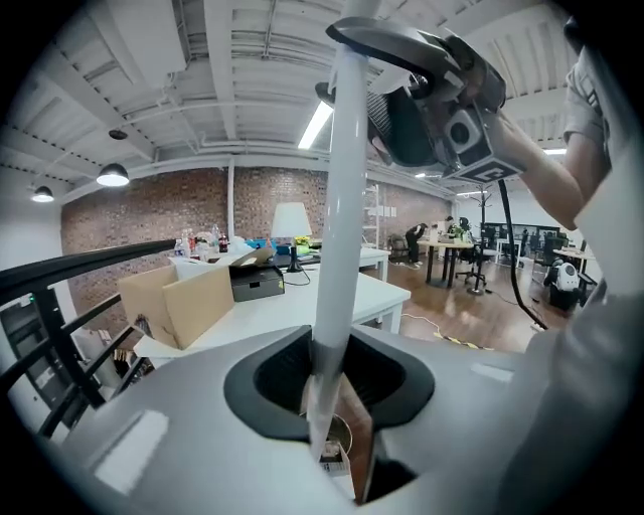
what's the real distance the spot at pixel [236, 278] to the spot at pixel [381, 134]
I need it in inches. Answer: 22.6
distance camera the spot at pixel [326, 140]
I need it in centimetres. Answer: 287.0
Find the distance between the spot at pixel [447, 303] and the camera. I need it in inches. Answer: 67.0
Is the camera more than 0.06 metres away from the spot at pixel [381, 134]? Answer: yep
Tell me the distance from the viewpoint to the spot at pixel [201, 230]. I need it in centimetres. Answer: 255.8
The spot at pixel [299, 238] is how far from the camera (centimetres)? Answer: 151.3
